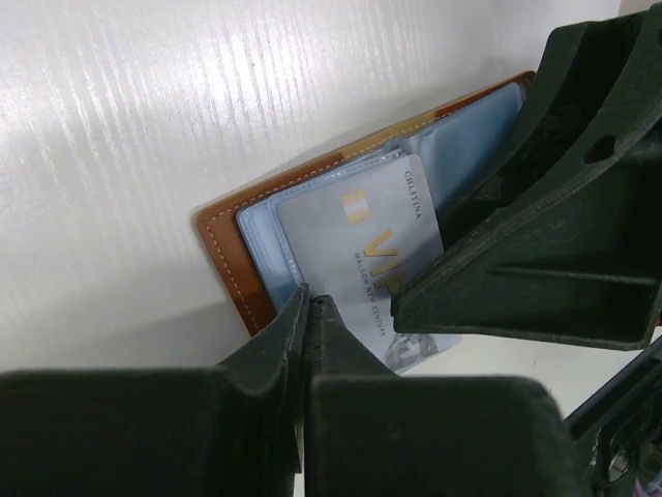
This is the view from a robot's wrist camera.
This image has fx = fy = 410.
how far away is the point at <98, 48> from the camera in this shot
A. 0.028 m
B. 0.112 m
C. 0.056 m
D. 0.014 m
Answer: B.
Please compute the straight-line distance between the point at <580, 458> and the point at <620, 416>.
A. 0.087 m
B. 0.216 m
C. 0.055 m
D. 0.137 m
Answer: C.
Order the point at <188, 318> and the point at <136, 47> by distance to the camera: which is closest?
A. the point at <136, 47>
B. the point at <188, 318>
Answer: A.
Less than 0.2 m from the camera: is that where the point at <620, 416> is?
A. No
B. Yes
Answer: A.
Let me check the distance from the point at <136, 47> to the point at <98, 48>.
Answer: 0.010 m
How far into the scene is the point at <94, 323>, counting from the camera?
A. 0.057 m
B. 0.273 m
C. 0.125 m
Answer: C.
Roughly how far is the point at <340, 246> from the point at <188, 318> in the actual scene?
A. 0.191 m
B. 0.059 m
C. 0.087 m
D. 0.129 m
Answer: B.
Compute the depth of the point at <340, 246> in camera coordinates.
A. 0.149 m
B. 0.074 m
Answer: A.
